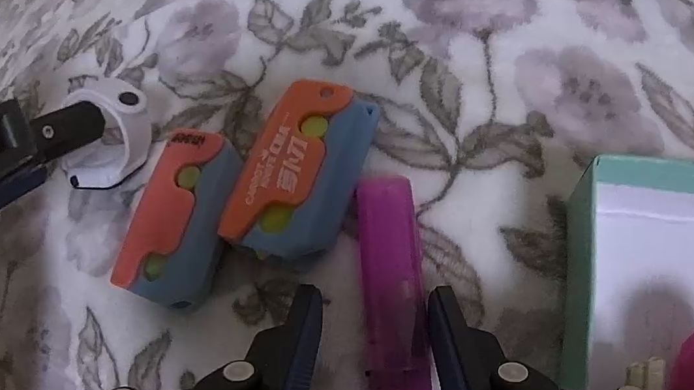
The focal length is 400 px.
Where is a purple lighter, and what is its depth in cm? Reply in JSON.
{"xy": [394, 293], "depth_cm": 12.1}
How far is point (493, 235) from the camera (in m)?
0.14
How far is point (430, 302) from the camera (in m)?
0.11
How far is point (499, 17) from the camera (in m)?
0.18
